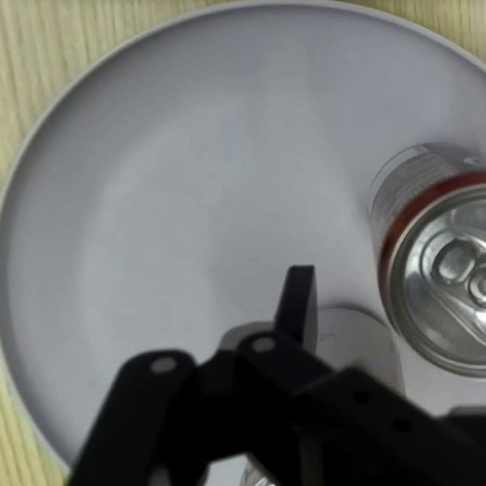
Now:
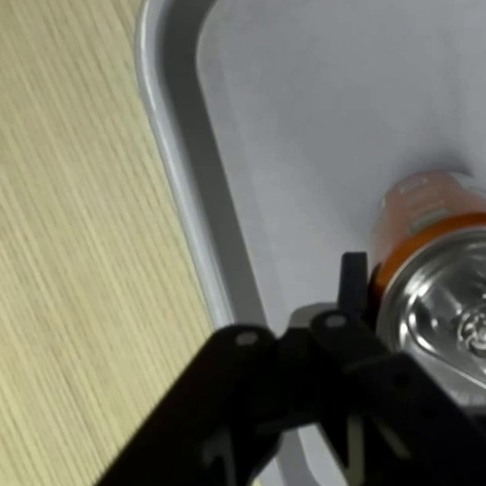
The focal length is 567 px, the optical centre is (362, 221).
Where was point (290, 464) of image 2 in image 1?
out of view
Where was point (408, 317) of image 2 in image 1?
moved
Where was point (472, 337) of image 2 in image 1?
moved
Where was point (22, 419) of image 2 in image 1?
out of view
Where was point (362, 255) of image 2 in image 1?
moved
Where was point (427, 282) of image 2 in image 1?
moved
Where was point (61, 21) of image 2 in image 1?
out of view
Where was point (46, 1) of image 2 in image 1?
out of view
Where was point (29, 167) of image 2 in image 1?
out of view
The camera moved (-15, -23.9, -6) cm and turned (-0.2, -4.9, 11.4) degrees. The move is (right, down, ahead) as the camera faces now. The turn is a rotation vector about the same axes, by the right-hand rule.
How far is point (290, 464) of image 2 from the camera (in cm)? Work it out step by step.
Same point in image 1: out of view, so can't triangulate
Estimated depth ~ 28.1 cm
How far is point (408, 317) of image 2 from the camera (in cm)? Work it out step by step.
Same point in image 1: it moved, so can't triangulate
Estimated depth ~ 14.6 cm
